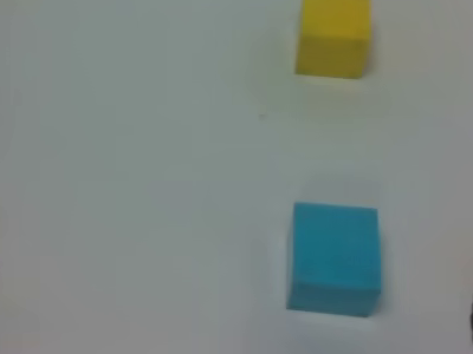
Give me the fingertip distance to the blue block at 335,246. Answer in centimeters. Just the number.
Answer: 22.0
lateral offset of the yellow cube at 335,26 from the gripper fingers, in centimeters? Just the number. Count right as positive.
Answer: +8.0
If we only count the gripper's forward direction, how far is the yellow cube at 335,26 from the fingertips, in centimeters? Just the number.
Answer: 29.4
